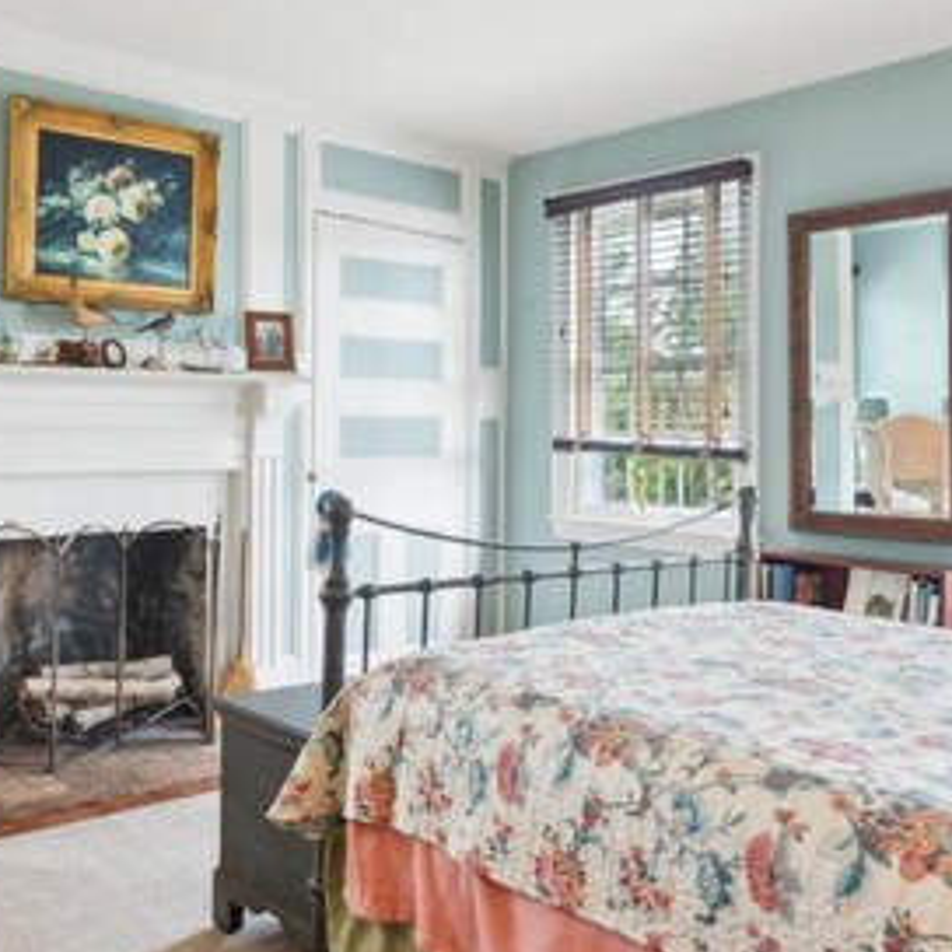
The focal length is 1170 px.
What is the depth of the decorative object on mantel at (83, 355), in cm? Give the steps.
Endpoints: (50, 354), (128, 354)
Actual size: about 27.7 cm
Apparent size = 128 - 50 = 78 px
Distance from the camera = focal length * actual size / apparent size = 1170 * 27.7 / 78 = 415.5 cm
